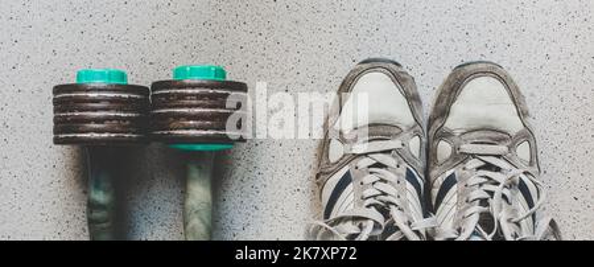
Looking at the picture, what's the actual width of the dumbbell at (x=198, y=131)?

approx. 8.8 centimetres

How wide does the worn white sneaker at (x=374, y=157) measure?

approx. 10.6 centimetres

How about the pair of sneakers, does it exceed 10 centimetres across? Return a boolean.

true

Hey, how wide's the dumbbell handle at (x=102, y=193)?

approx. 2.6 centimetres

